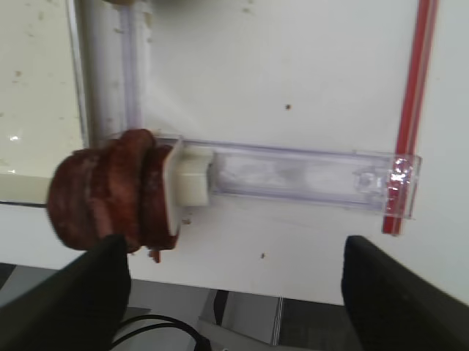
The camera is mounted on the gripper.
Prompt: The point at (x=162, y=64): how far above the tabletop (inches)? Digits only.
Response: 0.0

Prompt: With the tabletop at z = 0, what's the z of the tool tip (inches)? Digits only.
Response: 4.3

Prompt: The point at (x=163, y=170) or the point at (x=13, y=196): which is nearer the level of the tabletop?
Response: point at (x=13, y=196)

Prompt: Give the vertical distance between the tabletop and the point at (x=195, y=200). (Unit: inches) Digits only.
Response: 1.8

